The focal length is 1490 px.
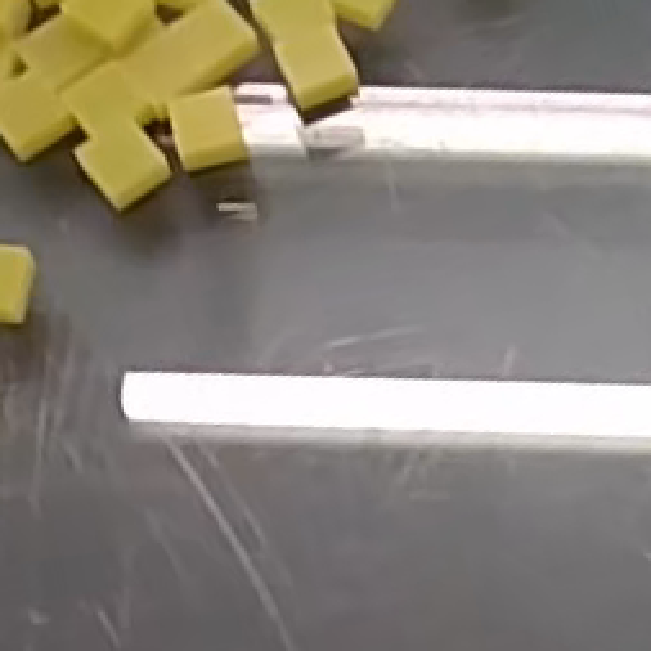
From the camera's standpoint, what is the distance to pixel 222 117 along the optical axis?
23.5cm

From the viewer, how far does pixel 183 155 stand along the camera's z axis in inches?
9.13

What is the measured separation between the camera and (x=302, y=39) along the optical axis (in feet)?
0.78

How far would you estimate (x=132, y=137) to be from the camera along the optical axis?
234 mm

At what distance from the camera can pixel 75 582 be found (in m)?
0.89

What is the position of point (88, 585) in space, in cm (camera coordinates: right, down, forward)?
(-14.0, 15.5, 90.4)

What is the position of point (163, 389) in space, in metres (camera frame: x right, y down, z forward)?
(-0.099, 0.040, 0.929)

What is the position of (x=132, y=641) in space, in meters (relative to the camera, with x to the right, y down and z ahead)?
(-0.117, 0.194, 0.926)

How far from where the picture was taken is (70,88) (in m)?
0.24

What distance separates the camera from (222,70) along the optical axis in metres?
0.24

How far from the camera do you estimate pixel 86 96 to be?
0.24 m

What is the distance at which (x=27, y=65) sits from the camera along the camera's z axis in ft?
0.80
